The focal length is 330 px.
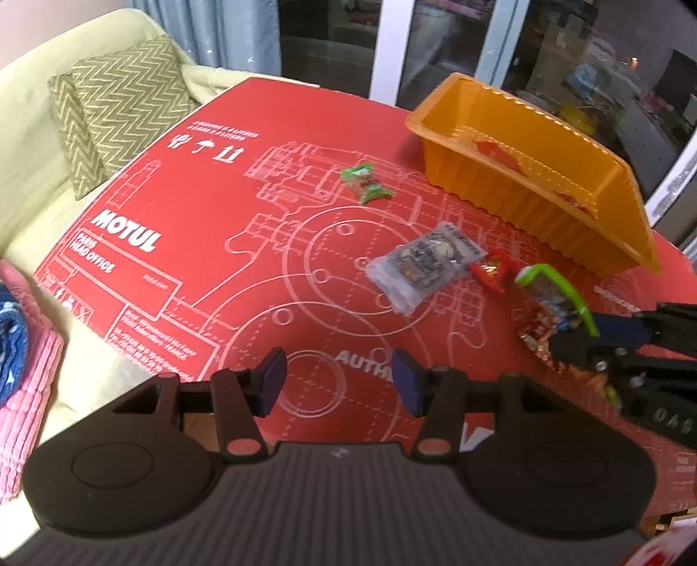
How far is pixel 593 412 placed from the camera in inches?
7.06

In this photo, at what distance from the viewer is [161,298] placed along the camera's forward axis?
0.679ft

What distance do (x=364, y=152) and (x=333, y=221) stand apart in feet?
0.34

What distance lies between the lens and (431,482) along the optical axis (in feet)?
0.16

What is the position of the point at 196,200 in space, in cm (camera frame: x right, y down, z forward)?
(-12.5, -6.5, 26.0)

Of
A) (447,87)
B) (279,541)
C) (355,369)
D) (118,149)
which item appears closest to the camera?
(279,541)

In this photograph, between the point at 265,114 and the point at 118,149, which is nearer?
the point at 265,114

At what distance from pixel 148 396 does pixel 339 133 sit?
0.32 m

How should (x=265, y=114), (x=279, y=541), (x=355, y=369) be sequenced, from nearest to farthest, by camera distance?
(x=279, y=541) < (x=355, y=369) < (x=265, y=114)

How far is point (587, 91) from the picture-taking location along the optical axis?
1442 mm

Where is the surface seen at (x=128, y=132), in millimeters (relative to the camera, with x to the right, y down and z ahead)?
(-556, -377, 664)

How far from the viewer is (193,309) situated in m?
0.20

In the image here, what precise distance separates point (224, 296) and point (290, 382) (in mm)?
75

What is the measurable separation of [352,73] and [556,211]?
45.15 inches

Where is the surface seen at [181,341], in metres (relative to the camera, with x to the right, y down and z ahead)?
(-0.104, 0.044, 0.192)

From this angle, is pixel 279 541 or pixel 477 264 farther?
pixel 477 264

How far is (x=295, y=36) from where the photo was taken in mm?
1044

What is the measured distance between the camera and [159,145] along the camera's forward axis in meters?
0.30

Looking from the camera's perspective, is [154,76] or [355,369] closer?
[355,369]

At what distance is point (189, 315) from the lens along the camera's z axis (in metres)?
0.20

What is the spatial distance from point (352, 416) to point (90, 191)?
0.94 meters

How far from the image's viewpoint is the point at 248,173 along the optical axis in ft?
0.93

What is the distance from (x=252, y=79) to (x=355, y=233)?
0.33 meters
